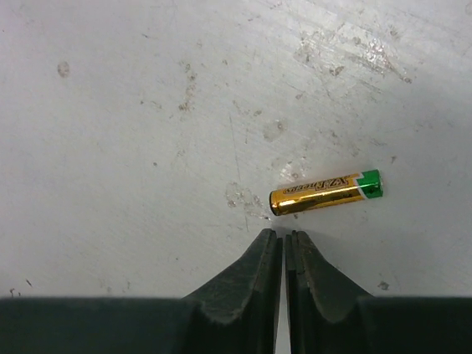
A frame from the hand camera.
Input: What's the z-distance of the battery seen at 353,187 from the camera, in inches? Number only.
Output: 5
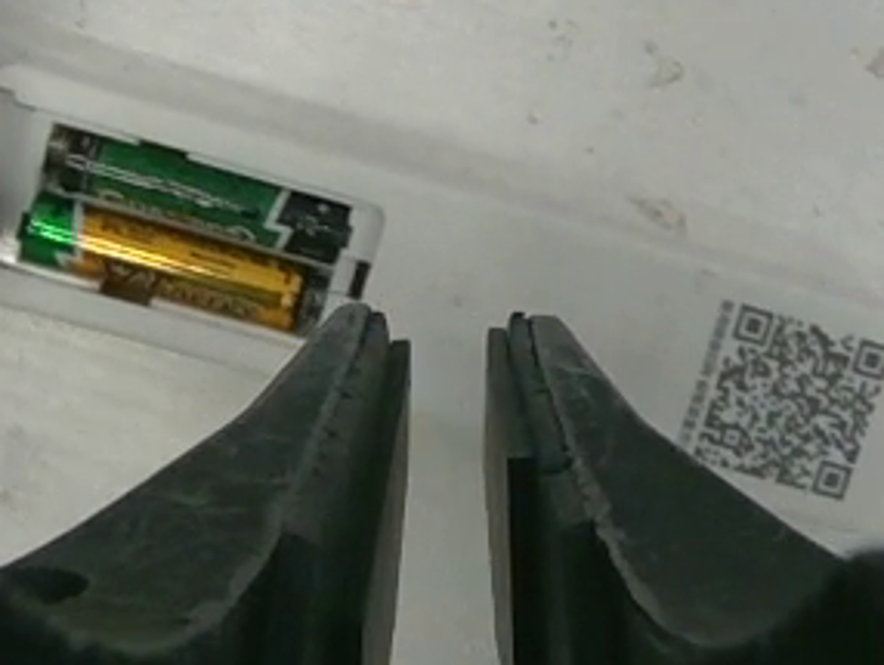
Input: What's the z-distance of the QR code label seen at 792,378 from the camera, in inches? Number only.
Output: 8
